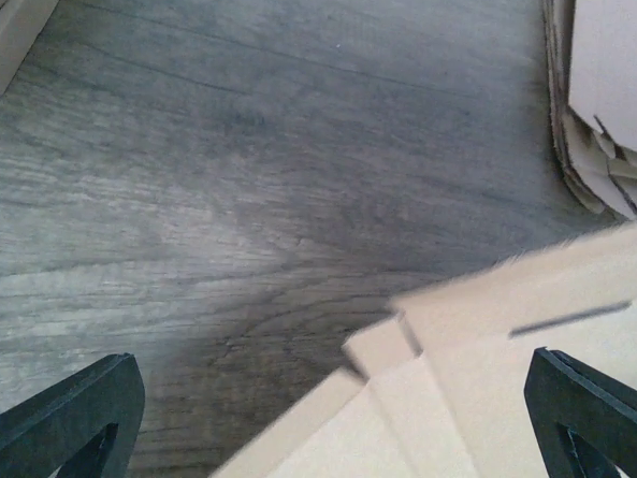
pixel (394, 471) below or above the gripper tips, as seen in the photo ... below
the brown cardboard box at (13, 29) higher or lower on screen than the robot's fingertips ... higher
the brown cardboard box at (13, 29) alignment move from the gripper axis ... left 14.8 cm and up 7.2 cm
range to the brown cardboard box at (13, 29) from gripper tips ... 21.6 cm
